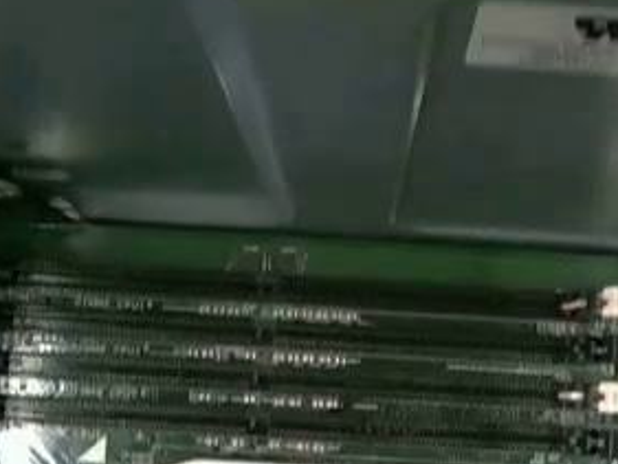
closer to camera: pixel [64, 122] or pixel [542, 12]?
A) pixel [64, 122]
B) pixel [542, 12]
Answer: B) pixel [542, 12]
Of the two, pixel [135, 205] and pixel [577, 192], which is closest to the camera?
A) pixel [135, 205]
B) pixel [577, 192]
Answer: B) pixel [577, 192]
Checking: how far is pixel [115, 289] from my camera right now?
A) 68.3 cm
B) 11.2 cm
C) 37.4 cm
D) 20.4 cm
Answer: D) 20.4 cm
